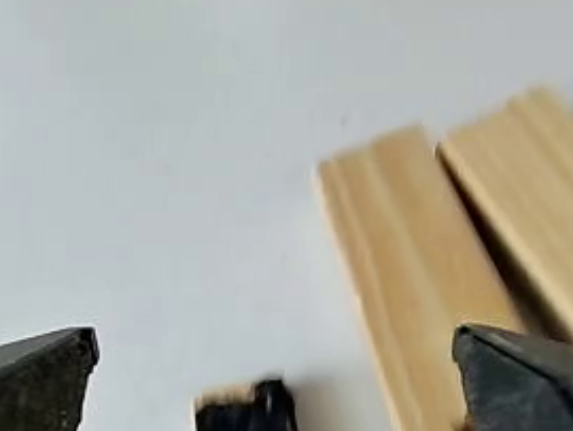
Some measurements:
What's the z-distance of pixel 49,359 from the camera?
The range from the camera to pixel 49,359 is 8.3 cm.

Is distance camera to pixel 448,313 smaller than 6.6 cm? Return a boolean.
False

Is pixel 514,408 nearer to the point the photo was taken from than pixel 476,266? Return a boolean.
True

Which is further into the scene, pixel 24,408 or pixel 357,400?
Out of pixel 24,408 and pixel 357,400, the one further from the camera is pixel 357,400.

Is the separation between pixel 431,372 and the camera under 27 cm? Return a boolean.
True

